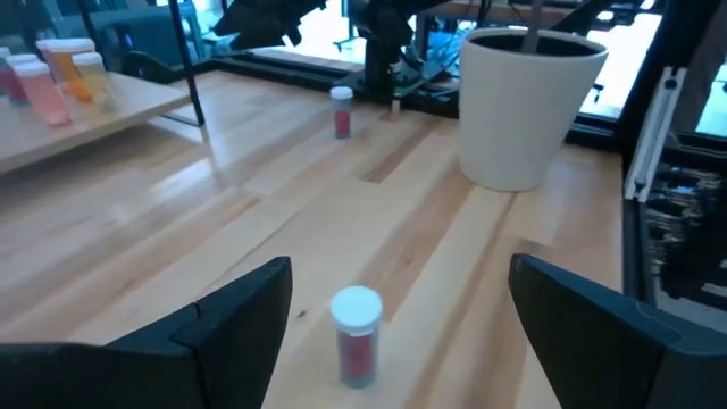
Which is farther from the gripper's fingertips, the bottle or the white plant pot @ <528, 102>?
white plant pot
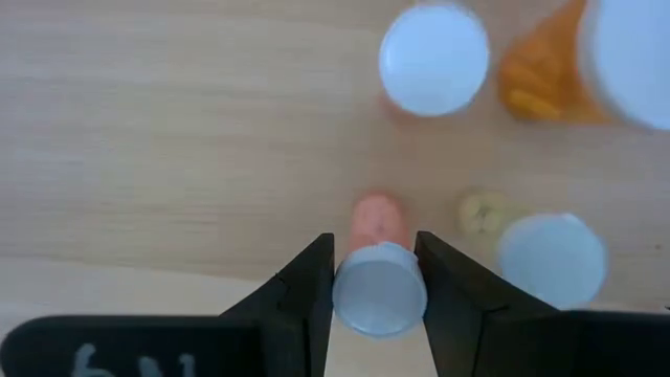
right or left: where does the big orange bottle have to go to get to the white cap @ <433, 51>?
left
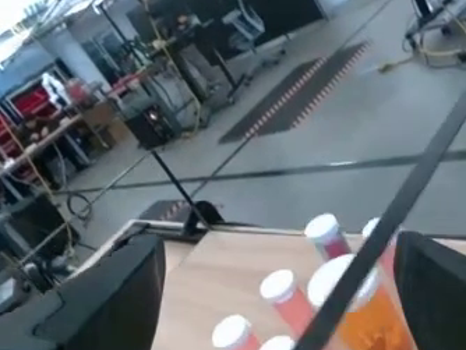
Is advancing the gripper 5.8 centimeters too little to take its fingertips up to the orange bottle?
Yes.
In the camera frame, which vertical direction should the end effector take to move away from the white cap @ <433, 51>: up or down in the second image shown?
down
